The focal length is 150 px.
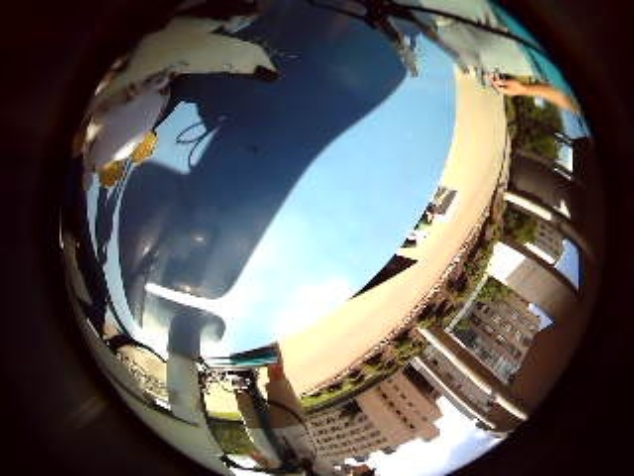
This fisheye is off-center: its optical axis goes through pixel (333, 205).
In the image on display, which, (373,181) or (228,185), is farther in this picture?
(373,181)

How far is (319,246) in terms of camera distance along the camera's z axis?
18.3 cm

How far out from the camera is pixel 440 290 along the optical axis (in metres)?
3.85

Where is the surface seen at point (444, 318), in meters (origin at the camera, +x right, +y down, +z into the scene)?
(4.403, 3.880, 4.222)

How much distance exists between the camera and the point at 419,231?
113.0 centimetres

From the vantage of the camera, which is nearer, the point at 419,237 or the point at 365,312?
the point at 419,237

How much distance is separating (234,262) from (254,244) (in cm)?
3.1

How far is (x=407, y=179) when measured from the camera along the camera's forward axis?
20.8 centimetres

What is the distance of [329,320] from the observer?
5.487 ft

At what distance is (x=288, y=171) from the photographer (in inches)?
5.22

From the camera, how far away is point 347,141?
0.15 meters

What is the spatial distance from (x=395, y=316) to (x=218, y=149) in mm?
3915

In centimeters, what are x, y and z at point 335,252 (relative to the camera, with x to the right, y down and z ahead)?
(0.4, 4.5, 19.8)

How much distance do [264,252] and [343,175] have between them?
120 mm

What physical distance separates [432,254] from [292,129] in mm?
3122

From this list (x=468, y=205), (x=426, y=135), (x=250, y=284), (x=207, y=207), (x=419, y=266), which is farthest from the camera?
(x=468, y=205)

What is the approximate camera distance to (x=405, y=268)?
1.543ft

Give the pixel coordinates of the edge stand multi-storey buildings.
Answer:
(496, 328)
